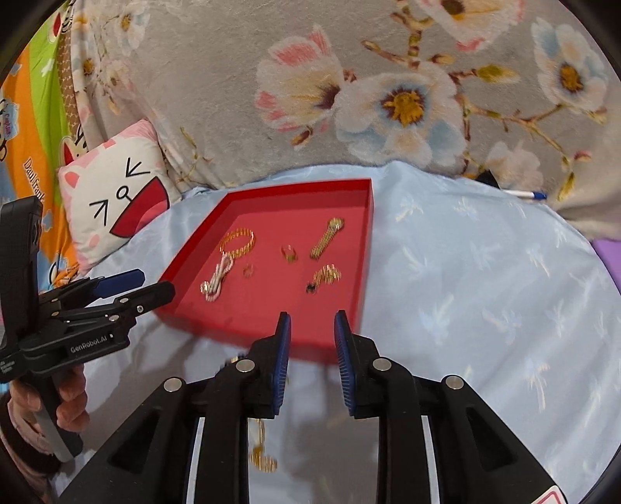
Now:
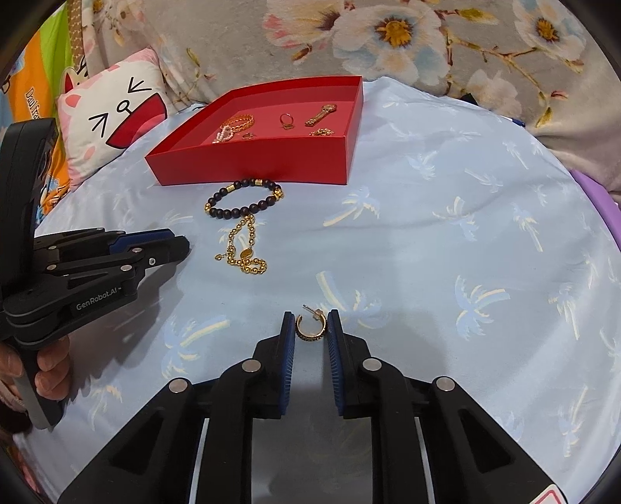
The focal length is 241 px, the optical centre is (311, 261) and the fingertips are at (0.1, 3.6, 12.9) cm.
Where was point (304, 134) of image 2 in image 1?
[309, 274]
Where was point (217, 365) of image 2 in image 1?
out of view
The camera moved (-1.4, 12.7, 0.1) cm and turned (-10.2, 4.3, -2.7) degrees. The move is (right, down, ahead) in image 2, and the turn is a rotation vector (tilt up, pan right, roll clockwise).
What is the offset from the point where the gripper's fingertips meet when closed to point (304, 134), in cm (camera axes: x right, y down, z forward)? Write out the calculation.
In image 1: (309, 274)
Lens distortion: too large to triangulate
Depth by eye ≈ 27.8 cm
Right of the camera ≈ -1.0 cm
Down from the camera ≈ -16.2 cm
From the fingertips = (right, down, depth) − fingertips = (-1.0, -16.2, 27.8) − (0.1, 3.6, 12.9) = (-1.1, -19.8, 14.9) cm
Would closing now pinch that exact spot? no
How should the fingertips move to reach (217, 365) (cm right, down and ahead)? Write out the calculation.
In image 1: out of view, so can't triangulate
Depth by eye ≈ 11.7 cm
Right of the camera ≈ -5.2 cm
Down from the camera ≈ 5.8 cm
From the fingertips = (right, down, depth) − fingertips = (-5.2, 5.8, 11.7) − (0.1, 3.6, 12.9) = (-5.3, 2.2, -1.2) cm
Would closing now pinch that exact spot? no
